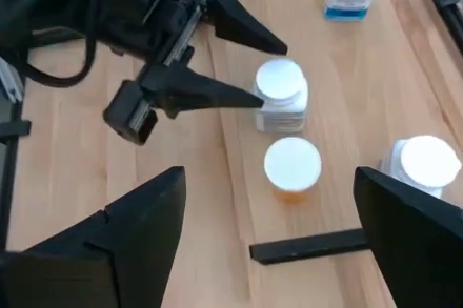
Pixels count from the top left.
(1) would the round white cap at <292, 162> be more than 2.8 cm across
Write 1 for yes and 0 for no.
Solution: 1
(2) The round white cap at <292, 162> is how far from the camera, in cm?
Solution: 27.2 cm
